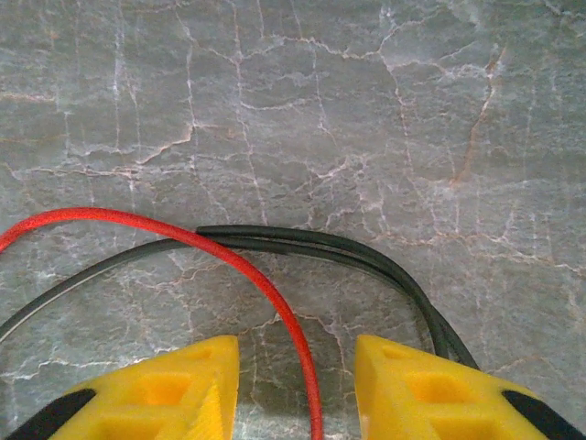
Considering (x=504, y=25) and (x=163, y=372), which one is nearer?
(x=163, y=372)

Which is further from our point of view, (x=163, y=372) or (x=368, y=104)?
(x=368, y=104)

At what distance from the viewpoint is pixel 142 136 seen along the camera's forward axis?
0.338 ft

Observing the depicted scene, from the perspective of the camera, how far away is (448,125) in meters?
0.10

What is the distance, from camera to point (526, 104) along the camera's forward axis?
10.1 centimetres

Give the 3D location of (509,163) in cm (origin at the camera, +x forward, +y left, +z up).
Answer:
(10.1, -6.1, 1.5)

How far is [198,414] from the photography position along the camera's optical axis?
0.191ft

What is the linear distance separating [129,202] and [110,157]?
1.4 centimetres

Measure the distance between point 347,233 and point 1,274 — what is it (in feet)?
0.34

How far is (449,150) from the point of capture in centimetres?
10.1

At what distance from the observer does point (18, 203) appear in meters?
0.10

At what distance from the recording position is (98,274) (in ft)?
0.34

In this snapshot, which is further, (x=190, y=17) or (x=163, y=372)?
(x=190, y=17)

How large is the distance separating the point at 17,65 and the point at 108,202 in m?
0.05

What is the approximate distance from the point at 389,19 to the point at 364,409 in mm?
103

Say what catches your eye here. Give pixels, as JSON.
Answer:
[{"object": "cables", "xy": [111, 215]}]

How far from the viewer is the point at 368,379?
0.08 meters

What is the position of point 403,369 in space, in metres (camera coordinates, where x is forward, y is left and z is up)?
(0.071, -0.021, -0.030)
